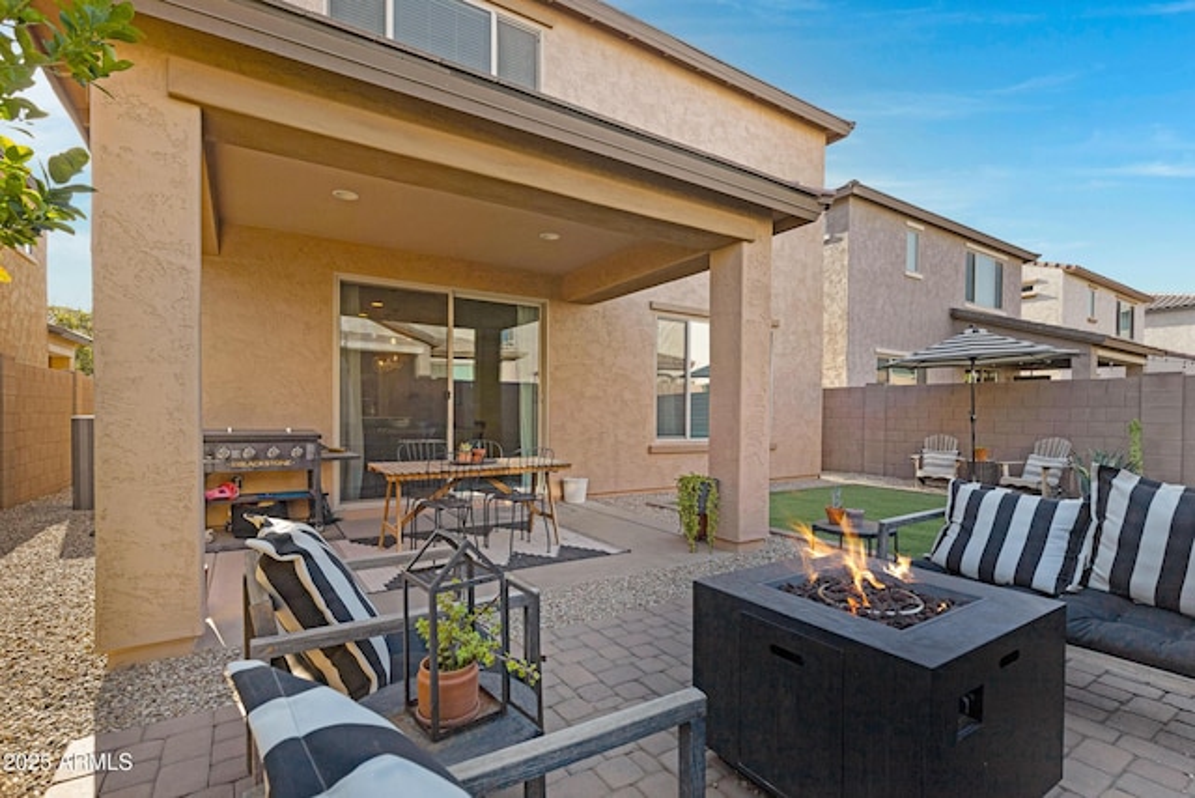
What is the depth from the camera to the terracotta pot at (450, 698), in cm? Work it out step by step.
Opposite edges: (427, 657), (427, 724)
Real size parallel to the image plane ≈ 18.8 cm
Size in pixels = 724 - 657 = 67 px
Focal length ≈ 570 px
Depth = focal length · real size / size in pixels = 570 · 18.8 / 67 = 159.9 cm
